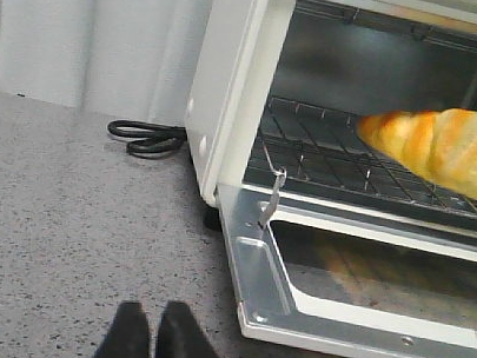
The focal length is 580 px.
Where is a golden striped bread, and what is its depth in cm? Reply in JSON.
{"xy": [452, 146], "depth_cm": 38.8}
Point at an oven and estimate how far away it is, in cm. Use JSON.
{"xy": [365, 262], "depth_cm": 44.3}
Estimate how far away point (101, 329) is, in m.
0.298
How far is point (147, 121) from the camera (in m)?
0.685
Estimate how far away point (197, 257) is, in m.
0.393
